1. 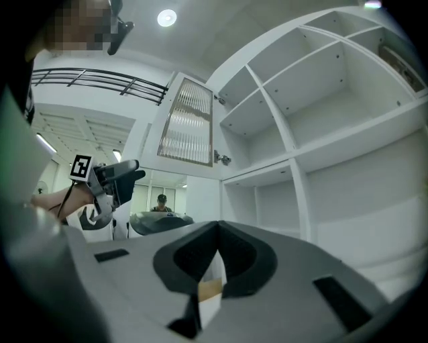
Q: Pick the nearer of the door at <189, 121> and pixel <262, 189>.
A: door at <189, 121>
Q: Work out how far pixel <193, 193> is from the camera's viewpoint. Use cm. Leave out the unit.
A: 127.5
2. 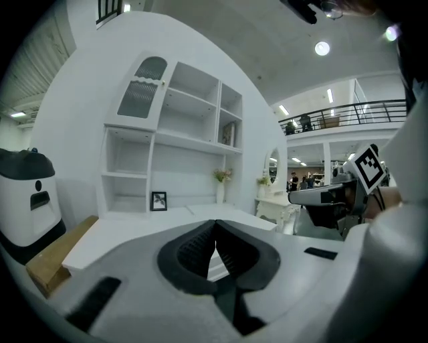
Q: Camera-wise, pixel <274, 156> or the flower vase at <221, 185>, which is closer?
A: flower vase at <221, 185>
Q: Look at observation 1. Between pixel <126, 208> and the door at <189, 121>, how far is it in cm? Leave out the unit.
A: 142.2
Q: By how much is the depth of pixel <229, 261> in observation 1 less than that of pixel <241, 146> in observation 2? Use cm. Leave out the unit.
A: 79.2
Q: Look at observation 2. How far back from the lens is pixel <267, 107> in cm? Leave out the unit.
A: 166.4
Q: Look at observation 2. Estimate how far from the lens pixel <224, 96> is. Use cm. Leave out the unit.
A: 93.1
